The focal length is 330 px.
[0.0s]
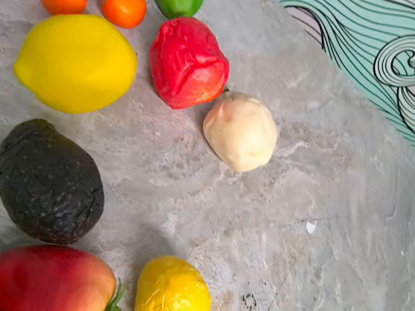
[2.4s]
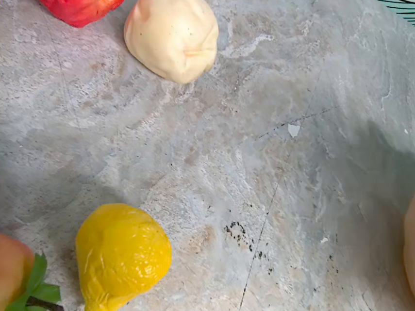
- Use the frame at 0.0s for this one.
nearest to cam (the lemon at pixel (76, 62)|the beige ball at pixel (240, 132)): The lemon.
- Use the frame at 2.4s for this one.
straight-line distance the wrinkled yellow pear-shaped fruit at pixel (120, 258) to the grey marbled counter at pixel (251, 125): 0.196 meters.
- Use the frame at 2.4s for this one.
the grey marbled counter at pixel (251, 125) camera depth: 0.324 meters.
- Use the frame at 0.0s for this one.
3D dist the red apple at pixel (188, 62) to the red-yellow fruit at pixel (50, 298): 0.193 meters.
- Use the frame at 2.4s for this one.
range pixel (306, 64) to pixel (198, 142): 0.206 meters.
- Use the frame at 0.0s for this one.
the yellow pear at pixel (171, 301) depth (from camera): 0.217 meters.
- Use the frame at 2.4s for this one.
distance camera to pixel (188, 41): 0.237 meters.
